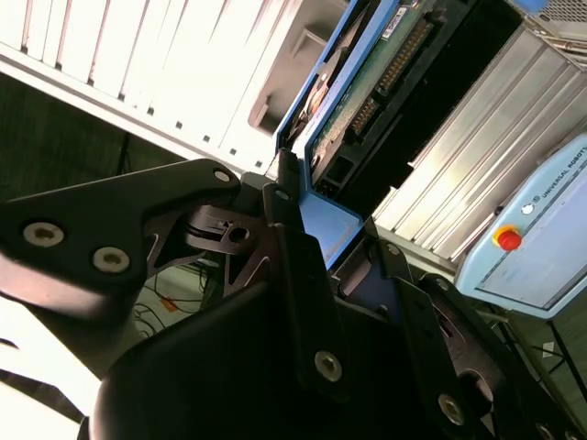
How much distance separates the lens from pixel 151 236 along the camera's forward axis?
0.092 meters

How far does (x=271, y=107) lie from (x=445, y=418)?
440 mm

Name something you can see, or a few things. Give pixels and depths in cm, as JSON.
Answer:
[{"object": "disk", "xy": [367, 74], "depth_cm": 13.6}]

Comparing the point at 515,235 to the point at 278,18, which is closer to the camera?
the point at 278,18

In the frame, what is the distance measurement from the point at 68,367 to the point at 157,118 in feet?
1.543

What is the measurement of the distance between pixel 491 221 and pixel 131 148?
121.8 cm

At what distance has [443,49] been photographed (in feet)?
0.380

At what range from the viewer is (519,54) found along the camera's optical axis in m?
0.438

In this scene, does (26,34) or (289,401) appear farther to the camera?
(26,34)

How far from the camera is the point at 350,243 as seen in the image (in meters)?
0.144

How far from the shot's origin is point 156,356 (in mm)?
61

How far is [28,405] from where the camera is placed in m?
0.331

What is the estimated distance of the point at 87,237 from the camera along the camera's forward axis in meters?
0.072

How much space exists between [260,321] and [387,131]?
84 mm

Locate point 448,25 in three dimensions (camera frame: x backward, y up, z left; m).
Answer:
(-0.113, 0.060, -0.049)

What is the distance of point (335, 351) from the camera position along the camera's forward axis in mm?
72

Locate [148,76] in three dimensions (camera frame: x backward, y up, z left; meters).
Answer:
(-0.458, 0.178, 0.183)

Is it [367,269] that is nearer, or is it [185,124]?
[367,269]
